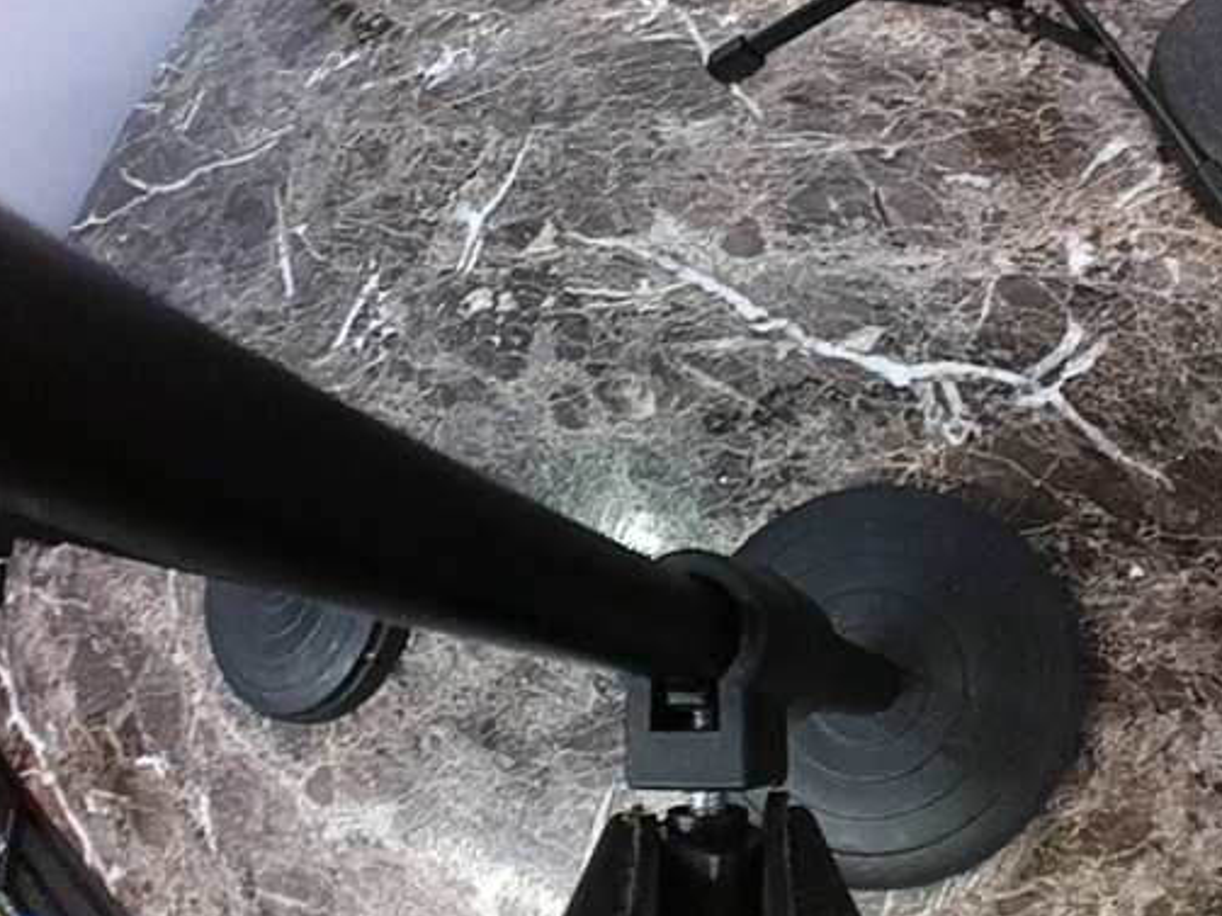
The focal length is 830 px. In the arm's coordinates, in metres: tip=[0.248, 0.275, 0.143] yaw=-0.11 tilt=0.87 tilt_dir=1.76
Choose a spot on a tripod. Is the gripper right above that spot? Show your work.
Tripod: pixel (100, 426)
Spot straight below the gripper: (709, 844)
Gap right in the picture ≈ -0.003 m
Gap up in the picture ≈ 0.026 m
Picture right, in the arm's axes = (cos(yaw), sin(yaw)) = (cos(-0.11), sin(-0.11)) = (0.994, -0.110)
Picture up, in the arm's axes = (-sin(yaw), cos(yaw)) = (0.110, 0.994)
Move = gap right × picture right + gap up × picture up = -0.003 × (0.994, -0.110) + 0.026 × (0.110, 0.994) = (0.000, 0.026) m
Target = tip + move = (0.248, 0.275) + (0.000, 0.026) = (0.248, 0.301) m
Length of the move = √(0.000² + 0.026²) = 0.026 m
Lined up (within 0.02 m)? 0.026 ≥ 0.02, so no
